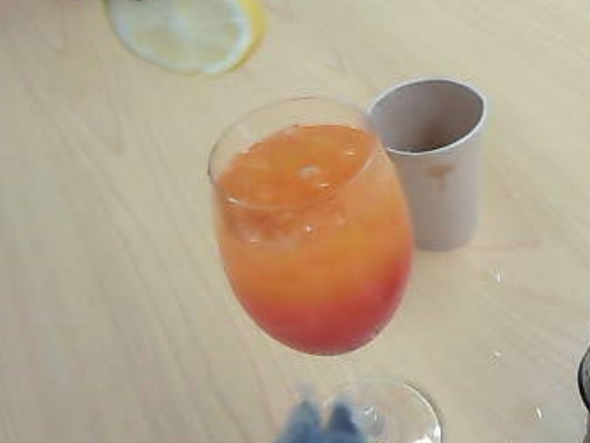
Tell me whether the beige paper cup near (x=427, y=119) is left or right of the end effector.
Going by the photo, right.
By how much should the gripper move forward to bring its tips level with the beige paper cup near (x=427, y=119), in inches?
14.9 inches ahead.
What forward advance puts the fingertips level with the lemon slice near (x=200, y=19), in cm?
It's 17.4 centimeters.
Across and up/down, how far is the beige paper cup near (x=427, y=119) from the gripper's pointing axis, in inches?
Go 0.8 inches right and 7.6 inches down.
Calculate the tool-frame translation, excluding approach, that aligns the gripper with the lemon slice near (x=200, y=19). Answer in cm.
Go 6.1 centimeters left and 2.8 centimeters down.
